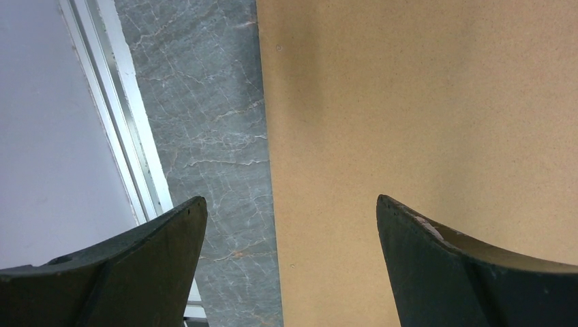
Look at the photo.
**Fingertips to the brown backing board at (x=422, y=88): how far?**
The gap is 0.122 m.

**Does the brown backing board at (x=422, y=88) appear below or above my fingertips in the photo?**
The brown backing board at (x=422, y=88) appears above the fingertips in the photo.

